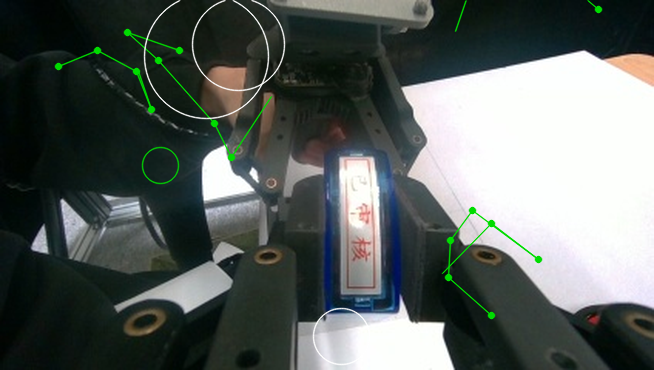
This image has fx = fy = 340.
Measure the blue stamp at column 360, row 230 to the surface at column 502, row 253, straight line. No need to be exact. 4 cm
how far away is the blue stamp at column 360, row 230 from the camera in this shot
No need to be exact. 9 cm
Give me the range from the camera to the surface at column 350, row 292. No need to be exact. 9 cm
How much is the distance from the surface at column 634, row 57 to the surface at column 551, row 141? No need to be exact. 27 cm
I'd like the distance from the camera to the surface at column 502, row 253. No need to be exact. 7 cm
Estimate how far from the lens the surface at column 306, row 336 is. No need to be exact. 25 cm
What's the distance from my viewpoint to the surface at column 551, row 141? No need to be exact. 37 cm
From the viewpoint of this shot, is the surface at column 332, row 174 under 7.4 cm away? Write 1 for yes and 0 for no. 0
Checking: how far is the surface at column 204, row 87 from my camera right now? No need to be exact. 25 cm
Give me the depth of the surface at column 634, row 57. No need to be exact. 49 cm
